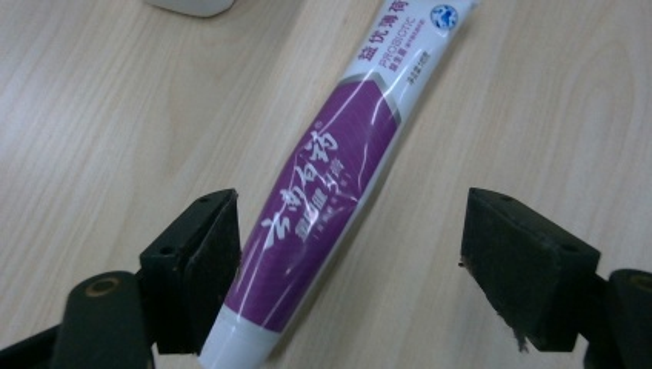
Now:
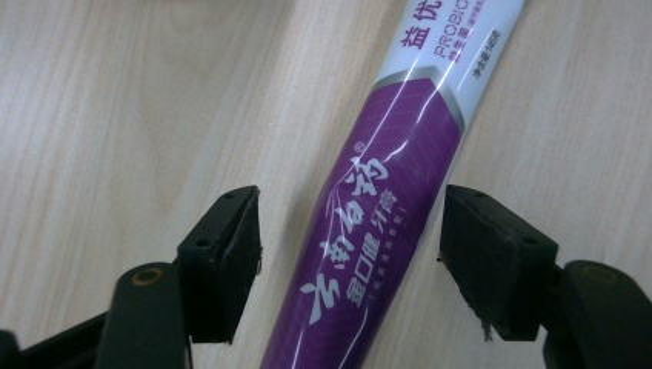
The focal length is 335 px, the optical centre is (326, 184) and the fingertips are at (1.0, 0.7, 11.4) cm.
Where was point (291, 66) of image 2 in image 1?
[282, 74]
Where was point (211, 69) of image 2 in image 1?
[223, 73]
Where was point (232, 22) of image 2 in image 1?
[244, 41]
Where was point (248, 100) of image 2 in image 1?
[247, 97]
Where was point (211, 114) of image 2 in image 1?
[218, 106]
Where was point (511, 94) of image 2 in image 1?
[445, 104]
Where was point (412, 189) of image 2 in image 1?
[357, 161]
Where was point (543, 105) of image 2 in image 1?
[470, 114]
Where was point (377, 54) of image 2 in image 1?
[346, 69]
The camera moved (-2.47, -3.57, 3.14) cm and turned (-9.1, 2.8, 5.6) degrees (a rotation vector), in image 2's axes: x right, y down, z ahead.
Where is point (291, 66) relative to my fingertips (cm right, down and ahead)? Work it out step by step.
In image 1: (282, 74)
Lens distortion: small
With the camera's turn undone = (282, 74) rotated by (9.1, -2.8, -5.6) degrees = (248, 16)
Parallax in y = 16 - 66 = -50 px
Pixels from centre = 16 - 184 = -168 px
Depth = (focal length * move down - pixels from centre * move ahead) / parallax = (335 * (-3.57) - (-168) * 3.14) / (-50) = (-1195.95 - (-527.52)) / (-50) = -668.43 / (-50) = 13.4 cm
Right of the camera = (x - centre x) * depth / focal length = (291 - 326) * 13.4 / 335 = -1.4 cm
Down from the camera = (y - centre y) * depth / focal length = (66 - 184) * 13.4 / 335 = -4.7 cm
From the fingertips = (right, down, depth) - fingertips = (-1.4, -4.7, 13.4) - (1.0, 0.7, 11.4) = (-2.4, -5.4, 2.0) cm
Between the fingers? no
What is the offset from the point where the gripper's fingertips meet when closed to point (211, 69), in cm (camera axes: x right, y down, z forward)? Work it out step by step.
In image 1: (223, 73)
Lens distortion: small
With the camera's turn undone = (223, 73) rotated by (9.1, -2.8, -5.6) degrees = (183, 20)
Parallax in y = 20 - 69 = -49 px
Pixels from centre = 20 - 184 = -164 px
Depth = (focal length * move down - pixels from centre * move ahead) / parallax = (335 * (-3.57) - (-164) * 3.14) / (-49) = (-1195.95 - (-514.96)) / (-49) = -680.99 / (-49) = 13.9 cm
Right of the camera = (x - centre x) * depth / focal length = (211 - 326) * 13.9 / 335 = -4.8 cm
Down from the camera = (y - centre y) * depth / focal length = (69 - 184) * 13.9 / 335 = -4.8 cm
From the fingertips = (right, down, depth) - fingertips = (-4.8, -4.8, 13.9) - (1.0, 0.7, 11.4) = (-5.8, -5.5, 2.5) cm
Between the fingers? no
